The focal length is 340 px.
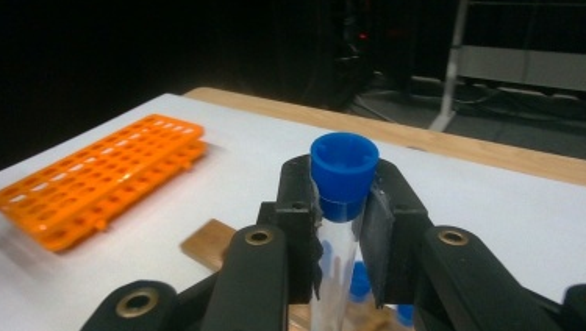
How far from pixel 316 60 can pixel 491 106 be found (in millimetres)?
1040

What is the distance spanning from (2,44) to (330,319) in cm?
122.4

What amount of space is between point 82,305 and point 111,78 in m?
1.138

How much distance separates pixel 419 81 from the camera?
226.1cm

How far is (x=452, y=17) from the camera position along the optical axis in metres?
1.936

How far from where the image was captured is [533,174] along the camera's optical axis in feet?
1.454

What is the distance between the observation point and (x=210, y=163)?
0.511 meters

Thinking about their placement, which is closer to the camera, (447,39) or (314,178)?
(314,178)

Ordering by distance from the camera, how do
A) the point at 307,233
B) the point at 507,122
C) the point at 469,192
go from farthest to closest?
the point at 507,122
the point at 469,192
the point at 307,233

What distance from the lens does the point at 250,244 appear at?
62mm

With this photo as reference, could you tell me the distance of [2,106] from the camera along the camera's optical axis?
97.4 cm

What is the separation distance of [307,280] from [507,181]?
1.386 ft

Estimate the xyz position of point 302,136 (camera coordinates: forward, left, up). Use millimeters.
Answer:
(550, -16, 47)

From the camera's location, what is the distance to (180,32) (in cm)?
152.1

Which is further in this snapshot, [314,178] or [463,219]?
[463,219]

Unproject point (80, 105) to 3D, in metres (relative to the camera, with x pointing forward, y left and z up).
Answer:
(1.173, 0.724, 0.205)

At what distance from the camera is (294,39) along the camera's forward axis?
165.1 centimetres

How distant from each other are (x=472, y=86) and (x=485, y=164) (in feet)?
6.168

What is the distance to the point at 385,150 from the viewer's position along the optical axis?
49.3cm

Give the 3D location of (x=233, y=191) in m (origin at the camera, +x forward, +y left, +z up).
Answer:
(0.450, 0.078, -0.034)

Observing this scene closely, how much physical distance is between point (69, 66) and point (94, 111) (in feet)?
0.553

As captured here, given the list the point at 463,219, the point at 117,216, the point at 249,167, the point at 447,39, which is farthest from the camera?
the point at 447,39
